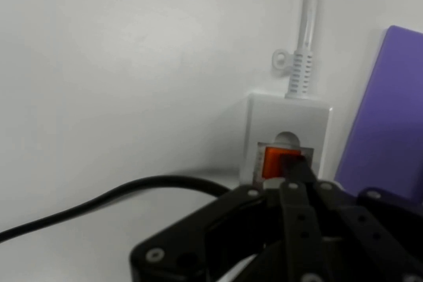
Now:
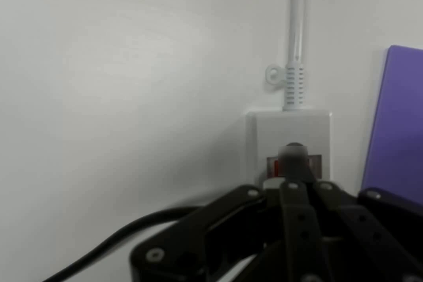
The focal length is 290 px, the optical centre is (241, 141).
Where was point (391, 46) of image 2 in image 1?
[391, 26]
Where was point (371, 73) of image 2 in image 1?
[365, 53]
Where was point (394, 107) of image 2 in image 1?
[384, 94]
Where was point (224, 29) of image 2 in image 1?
out of view
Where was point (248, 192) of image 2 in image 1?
on the gripper
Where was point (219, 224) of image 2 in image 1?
on the gripper
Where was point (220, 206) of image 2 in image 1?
on the gripper
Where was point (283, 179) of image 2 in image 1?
on the gripper
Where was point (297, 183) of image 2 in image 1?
on the gripper
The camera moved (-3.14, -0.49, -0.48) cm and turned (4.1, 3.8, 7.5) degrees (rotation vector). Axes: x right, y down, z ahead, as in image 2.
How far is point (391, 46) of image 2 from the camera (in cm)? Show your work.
In image 1: (391, 26)
Lens distortion: small
With the camera's turn undone = (391, 26) rotated by (-4.1, -3.8, -7.5) degrees = (350, 36)
Parallax in x = 350 − 391 = -41 px
Pixels from centre = 350 − 241 = 109 px
Depth = (focal length × move right − pixels from centre × move ahead) / parallax = (290 × (-3.14) − 109 × (-0.48)) / (-41) = (-910.6 − (-52.32)) / (-41) = -858.28 / (-41) = 20.9 cm
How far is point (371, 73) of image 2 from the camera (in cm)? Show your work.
In image 1: (365, 53)
Lens distortion: small
With the camera's turn undone = (365, 53) rotated by (-4.1, -3.8, -7.5) degrees = (330, 64)
Parallax in x = 330 − 371 = -41 px
Pixels from centre = 330 − 241 = 89 px
Depth = (focal length × move right − pixels from centre × move ahead) / parallax = (290 × (-3.14) − 89 × (-0.48)) / (-41) = (-910.6 − (-42.72)) / (-41) = -867.88 / (-41) = 21.2 cm
